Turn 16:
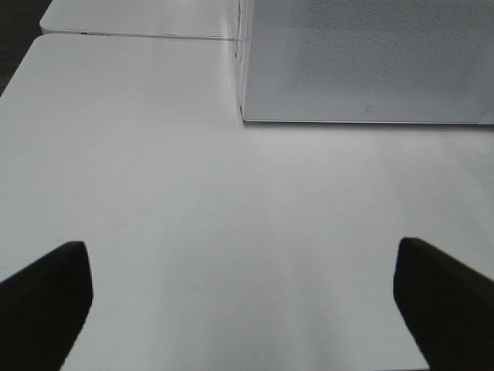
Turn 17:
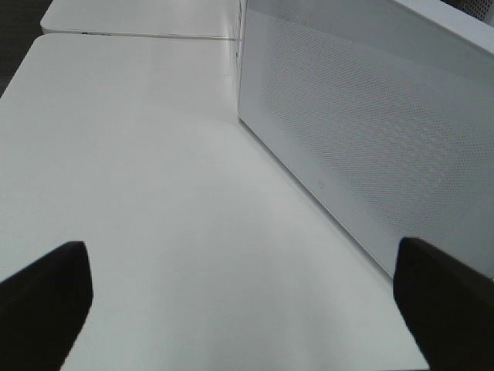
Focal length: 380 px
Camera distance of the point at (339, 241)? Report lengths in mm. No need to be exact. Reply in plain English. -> The camera sees the point at (339, 241) at a depth of 413 mm.
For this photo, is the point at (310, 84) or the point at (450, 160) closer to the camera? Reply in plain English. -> Between the point at (310, 84) and the point at (450, 160), the one that comes first in depth is the point at (450, 160).
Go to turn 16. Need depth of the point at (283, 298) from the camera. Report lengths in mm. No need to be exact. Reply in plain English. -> In camera coordinates, the point at (283, 298) has a depth of 369 mm.
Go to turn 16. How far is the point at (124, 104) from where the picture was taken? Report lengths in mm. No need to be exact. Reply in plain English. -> The range from the camera to the point at (124, 104) is 558 mm.
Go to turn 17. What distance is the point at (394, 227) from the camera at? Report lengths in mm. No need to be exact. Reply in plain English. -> In camera coordinates, the point at (394, 227) has a depth of 352 mm.
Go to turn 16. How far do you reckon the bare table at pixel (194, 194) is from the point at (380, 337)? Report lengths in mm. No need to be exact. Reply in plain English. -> The distance of the bare table at pixel (194, 194) from the point at (380, 337) is about 242 mm.
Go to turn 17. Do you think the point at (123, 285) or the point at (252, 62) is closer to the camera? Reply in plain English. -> In the comparison between the point at (123, 285) and the point at (252, 62), the closer to the camera is the point at (123, 285).
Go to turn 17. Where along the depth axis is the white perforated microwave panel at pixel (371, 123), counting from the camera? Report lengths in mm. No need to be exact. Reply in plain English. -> By my estimate, the white perforated microwave panel at pixel (371, 123) is 331 mm from the camera.
